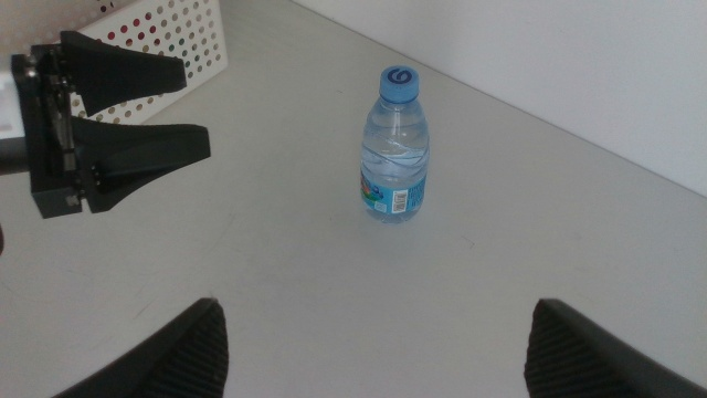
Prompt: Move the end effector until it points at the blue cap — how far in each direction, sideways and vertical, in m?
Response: 0.029m to the right; 0.011m up

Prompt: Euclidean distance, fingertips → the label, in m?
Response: 0.363m

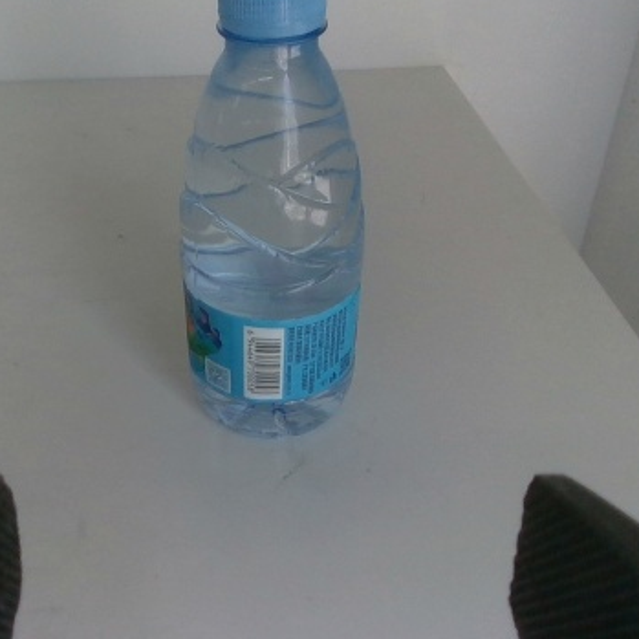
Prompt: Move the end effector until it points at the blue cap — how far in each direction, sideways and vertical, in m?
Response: 0.010m to the right; 0.067m up

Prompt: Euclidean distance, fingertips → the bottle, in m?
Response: 0.155m

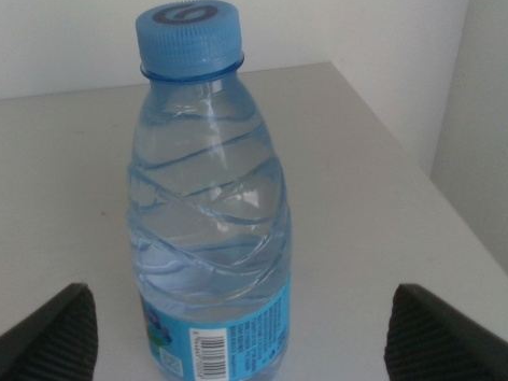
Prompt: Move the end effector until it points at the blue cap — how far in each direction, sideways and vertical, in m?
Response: 0.015m to the left; 0.064m up

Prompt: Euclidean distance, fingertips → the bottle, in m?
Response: 0.051m

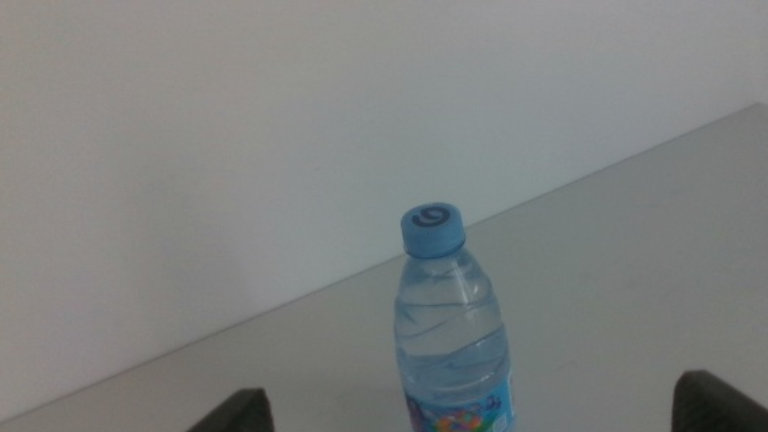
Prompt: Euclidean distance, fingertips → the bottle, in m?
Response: 0.243m

